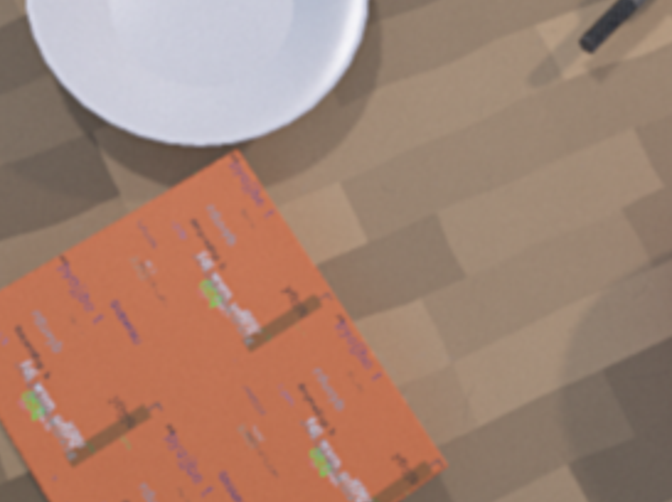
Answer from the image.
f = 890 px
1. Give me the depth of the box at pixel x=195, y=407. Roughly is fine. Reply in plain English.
Approximately 347mm.
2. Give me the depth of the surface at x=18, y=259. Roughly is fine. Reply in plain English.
Approximately 383mm.
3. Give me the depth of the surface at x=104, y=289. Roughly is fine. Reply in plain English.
Approximately 354mm.
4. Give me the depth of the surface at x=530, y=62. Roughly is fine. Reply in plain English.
Approximately 422mm.
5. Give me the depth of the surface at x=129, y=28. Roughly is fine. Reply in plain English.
Approximately 404mm.
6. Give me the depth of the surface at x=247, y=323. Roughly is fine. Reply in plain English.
Approximately 355mm.
